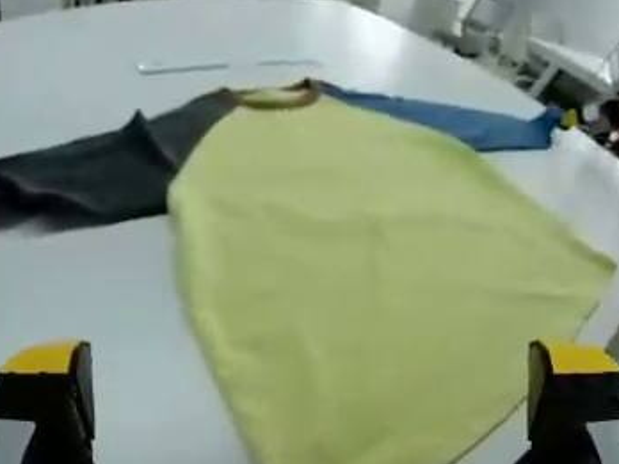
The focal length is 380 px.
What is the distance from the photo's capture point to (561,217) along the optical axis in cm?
35.8

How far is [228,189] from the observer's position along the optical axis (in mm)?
309

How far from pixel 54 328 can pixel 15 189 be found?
13.5cm

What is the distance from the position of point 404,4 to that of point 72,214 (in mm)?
3315

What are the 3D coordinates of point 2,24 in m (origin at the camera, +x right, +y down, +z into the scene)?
(-0.826, -0.521, 0.636)

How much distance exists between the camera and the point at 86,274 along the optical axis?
0.226m

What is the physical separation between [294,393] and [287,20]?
2.734ft

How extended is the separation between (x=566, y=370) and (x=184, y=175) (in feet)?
1.002

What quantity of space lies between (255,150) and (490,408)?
295 millimetres

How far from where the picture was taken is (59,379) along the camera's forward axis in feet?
0.244

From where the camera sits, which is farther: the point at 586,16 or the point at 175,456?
the point at 586,16

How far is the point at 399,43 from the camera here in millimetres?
773

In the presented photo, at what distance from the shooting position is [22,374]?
72 mm

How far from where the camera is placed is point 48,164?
0.924 ft

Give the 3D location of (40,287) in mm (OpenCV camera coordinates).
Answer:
(-184, 44, 210)

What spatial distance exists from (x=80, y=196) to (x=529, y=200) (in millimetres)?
443

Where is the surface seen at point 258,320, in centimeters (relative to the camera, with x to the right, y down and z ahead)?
(-3.1, 5.5, 22.6)

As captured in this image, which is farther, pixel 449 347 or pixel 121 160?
pixel 121 160

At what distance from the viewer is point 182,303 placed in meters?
0.227

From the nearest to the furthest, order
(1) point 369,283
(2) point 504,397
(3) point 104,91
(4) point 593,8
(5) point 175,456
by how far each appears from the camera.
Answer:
1. (5) point 175,456
2. (2) point 504,397
3. (1) point 369,283
4. (3) point 104,91
5. (4) point 593,8

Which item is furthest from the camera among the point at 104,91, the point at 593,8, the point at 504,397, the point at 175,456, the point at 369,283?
the point at 593,8

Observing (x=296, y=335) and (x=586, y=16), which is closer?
(x=296, y=335)

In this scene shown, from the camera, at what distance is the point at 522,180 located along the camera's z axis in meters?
0.405
